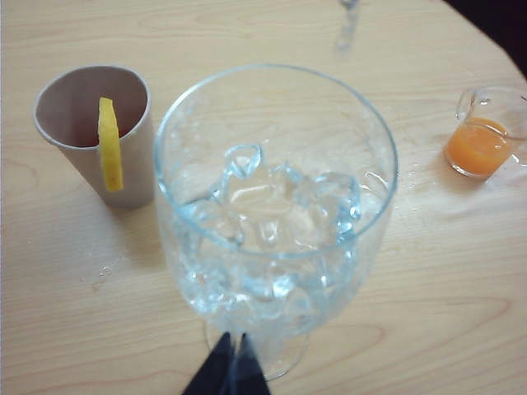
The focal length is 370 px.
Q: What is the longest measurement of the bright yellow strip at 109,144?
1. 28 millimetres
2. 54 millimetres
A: 2.
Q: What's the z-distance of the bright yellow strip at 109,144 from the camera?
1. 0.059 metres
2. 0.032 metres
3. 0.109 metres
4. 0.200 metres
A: 4.
